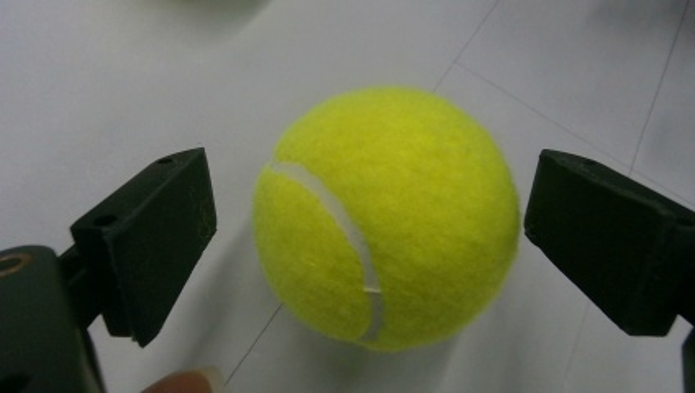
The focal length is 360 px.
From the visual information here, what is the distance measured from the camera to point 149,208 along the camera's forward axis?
6.8 cm

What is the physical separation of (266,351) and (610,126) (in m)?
0.180

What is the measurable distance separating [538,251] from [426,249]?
9.3cm

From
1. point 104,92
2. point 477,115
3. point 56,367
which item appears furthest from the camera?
point 477,115

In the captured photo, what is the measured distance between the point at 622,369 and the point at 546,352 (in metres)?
0.028

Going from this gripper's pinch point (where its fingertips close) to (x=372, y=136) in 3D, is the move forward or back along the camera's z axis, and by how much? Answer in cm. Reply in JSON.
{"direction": "back", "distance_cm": 3.8}

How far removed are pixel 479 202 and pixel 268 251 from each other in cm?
4.5

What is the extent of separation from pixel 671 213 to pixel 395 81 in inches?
4.58

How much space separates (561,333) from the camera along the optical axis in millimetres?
125

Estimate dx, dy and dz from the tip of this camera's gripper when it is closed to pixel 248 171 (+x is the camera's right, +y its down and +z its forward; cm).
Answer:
(-4.1, -0.5, 2.3)

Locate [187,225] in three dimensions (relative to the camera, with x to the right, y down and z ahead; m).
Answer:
(-0.037, 0.007, 0.081)

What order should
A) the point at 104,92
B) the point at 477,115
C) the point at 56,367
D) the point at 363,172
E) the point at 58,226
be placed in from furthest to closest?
the point at 477,115, the point at 104,92, the point at 58,226, the point at 363,172, the point at 56,367

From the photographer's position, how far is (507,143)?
15.4 centimetres

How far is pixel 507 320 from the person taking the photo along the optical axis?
0.124 meters

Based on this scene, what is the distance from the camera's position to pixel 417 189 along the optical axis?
0.215 ft

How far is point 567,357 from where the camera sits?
4.80 inches

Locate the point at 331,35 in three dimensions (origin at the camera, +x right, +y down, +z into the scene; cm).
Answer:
(-0.7, -7.4, 16.3)

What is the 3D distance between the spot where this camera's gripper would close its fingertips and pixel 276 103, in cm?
5.9

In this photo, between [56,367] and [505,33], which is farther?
[505,33]

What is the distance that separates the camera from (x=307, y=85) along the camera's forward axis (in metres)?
0.149

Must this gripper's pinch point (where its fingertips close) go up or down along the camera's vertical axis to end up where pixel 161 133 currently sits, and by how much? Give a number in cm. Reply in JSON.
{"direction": "up", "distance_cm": 1.9}

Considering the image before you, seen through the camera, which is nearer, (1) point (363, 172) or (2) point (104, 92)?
(1) point (363, 172)

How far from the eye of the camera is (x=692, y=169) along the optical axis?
0.539ft

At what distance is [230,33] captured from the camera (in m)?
0.154

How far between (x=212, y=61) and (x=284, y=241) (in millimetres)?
109

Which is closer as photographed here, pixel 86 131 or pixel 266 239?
pixel 266 239

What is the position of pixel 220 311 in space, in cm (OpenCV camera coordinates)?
(-4.0, 3.6, 11.1)
